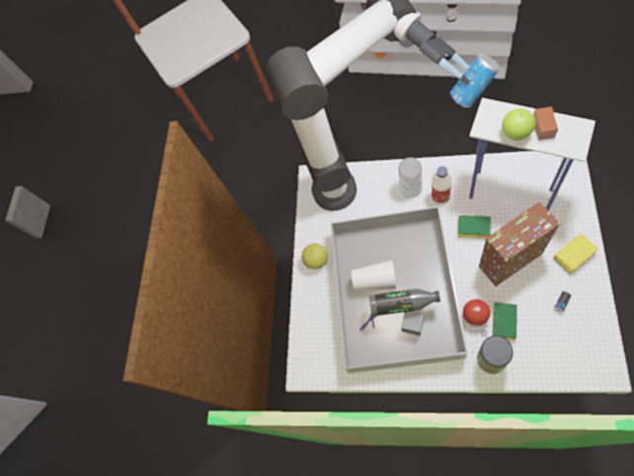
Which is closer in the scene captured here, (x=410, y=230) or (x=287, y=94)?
(x=287, y=94)

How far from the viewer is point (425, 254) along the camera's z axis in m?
1.405

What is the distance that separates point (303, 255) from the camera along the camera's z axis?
1.411 meters

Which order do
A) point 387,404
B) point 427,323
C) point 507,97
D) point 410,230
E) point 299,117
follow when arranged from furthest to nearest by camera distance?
point 507,97, point 387,404, point 410,230, point 427,323, point 299,117

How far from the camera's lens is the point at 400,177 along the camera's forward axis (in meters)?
1.394

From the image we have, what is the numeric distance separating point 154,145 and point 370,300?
1.931m

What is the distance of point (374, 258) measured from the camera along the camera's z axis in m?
1.429

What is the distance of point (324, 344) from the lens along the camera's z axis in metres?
1.364

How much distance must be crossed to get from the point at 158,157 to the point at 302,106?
6.121 feet

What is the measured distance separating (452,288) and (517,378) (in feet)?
0.879

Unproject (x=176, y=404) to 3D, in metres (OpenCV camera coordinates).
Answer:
(-0.595, 0.706, 2.210)

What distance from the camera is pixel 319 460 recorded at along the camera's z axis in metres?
2.010

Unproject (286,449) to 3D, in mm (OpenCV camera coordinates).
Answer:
(-120, 843, 2050)

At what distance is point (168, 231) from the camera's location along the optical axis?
1361 millimetres

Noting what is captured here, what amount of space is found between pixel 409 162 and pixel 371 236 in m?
0.234

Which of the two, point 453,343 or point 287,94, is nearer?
point 287,94

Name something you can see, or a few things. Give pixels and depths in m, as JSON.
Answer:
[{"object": "bottle", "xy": [401, 301], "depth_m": 1.262}, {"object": "sponge", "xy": [504, 320], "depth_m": 1.273}]

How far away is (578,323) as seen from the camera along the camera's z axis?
1.259m
